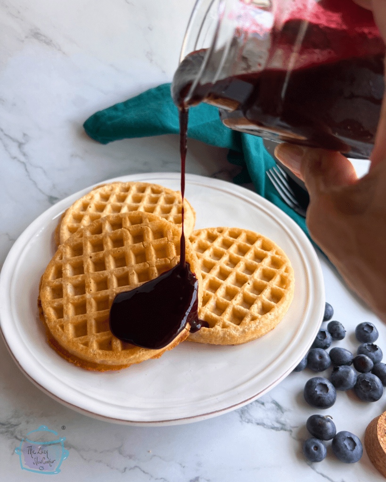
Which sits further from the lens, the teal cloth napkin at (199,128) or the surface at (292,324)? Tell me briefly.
I think the teal cloth napkin at (199,128).

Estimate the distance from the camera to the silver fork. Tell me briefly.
42.1 centimetres from the camera.

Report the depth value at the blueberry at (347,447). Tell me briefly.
It's about 29.3 centimetres away.

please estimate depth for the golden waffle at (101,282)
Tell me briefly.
Depth: 33.2 centimetres.

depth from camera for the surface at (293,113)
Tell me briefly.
It's about 23.8 centimetres away.

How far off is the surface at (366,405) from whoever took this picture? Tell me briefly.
31.8 centimetres, roughly.

